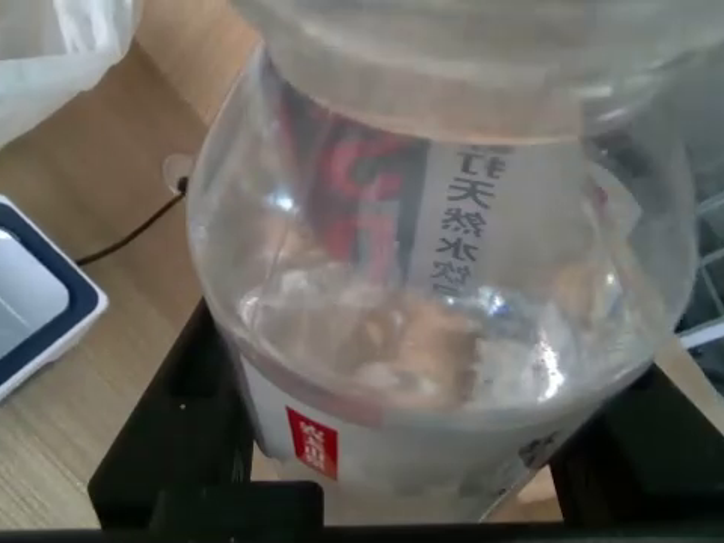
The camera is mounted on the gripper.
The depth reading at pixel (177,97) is 0.486m.
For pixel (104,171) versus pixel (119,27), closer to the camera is pixel (119,27).
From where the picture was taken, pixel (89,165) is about 0.382m away.
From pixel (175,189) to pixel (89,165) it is 0.075m.
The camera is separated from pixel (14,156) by 0.342m.
